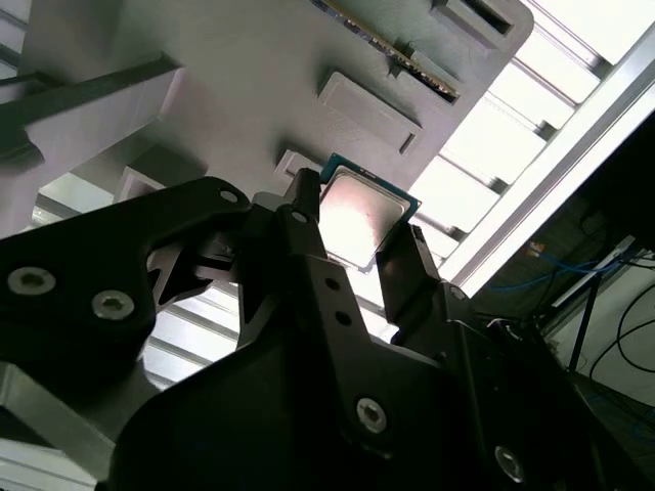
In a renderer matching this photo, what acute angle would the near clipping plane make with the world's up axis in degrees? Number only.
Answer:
57
